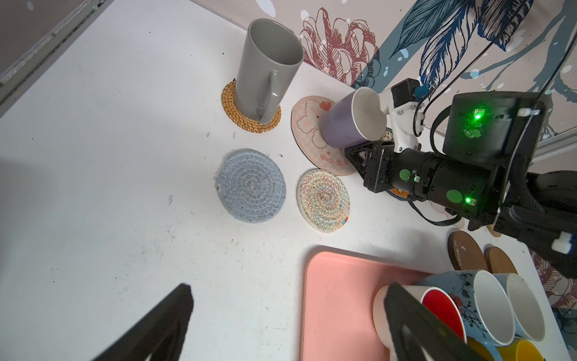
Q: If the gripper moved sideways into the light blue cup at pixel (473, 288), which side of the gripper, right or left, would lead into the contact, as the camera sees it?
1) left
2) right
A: 2
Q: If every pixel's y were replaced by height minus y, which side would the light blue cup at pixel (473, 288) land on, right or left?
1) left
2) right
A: 2
